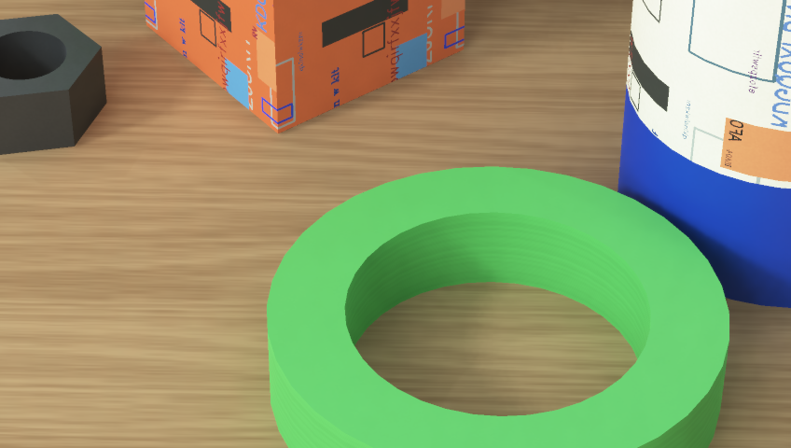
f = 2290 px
Camera-to-spot at pixel (702, 233) range? -> about 23.7 inches
I'm wondering how far the spot at pixel (614, 192) is from the spot at pixel (437, 247). -> about 1.9 inches
What's the camera's distance to the spot at pixel (491, 412)? -> about 22.7 inches
Estimate the camera's range to the spot at pixel (522, 297). -> about 24.0 inches
Find the depth of the spot at pixel (437, 247). -> about 23.7 inches
